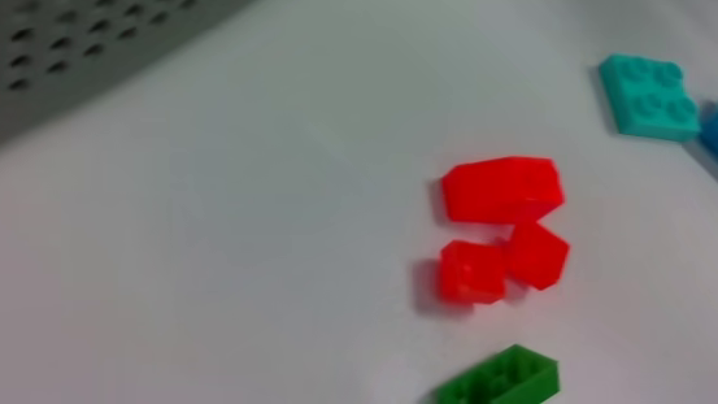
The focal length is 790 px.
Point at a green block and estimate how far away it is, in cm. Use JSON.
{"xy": [499, 381], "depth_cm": 22.0}
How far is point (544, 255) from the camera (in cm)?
24.5
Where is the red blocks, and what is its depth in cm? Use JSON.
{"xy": [532, 253], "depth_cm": 24.6}
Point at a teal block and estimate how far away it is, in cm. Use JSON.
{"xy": [648, 98], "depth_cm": 30.0}
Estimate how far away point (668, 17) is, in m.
0.349
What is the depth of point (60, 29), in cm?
17.5
